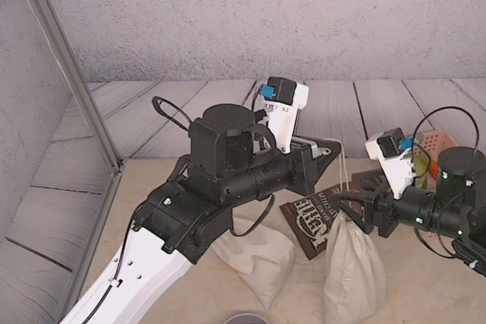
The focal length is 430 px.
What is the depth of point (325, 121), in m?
1.171
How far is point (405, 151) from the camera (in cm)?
58.9
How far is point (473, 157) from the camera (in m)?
0.535
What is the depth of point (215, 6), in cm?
94.5
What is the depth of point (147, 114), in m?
1.158
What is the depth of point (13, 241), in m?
0.831
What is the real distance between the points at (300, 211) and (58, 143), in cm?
58.6
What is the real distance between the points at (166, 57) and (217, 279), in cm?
53.6
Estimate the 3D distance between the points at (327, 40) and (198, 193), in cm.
63.8
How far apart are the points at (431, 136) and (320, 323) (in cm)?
60.3
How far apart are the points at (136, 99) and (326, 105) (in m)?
0.491
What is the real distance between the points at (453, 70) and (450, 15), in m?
0.144
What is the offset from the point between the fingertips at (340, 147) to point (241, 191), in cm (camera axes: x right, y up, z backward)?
-12.8, -6.3, 10.6
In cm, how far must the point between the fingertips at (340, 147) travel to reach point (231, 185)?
18.8
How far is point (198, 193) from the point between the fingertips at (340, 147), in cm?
22.3
